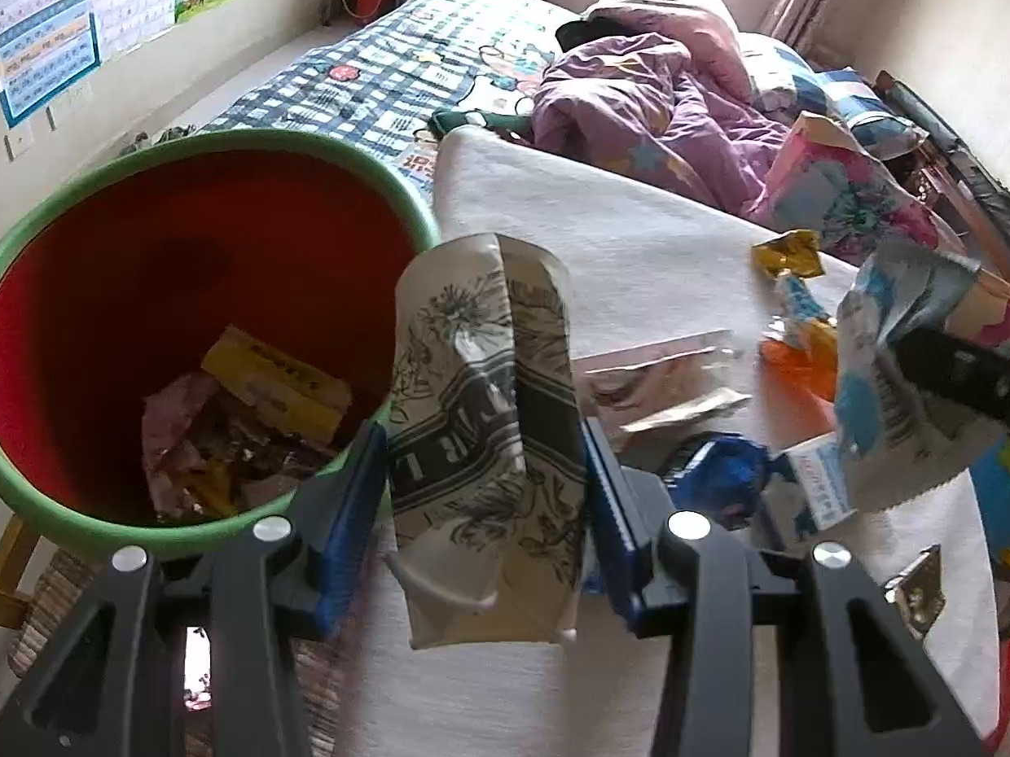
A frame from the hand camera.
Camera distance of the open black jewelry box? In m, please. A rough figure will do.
I can't find the open black jewelry box in this picture.

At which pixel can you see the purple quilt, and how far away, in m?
x=649, y=105, 1.01 metres

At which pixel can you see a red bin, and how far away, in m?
x=79, y=317, 0.23 metres

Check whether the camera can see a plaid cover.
Yes.

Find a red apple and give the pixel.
I can't see the red apple here.

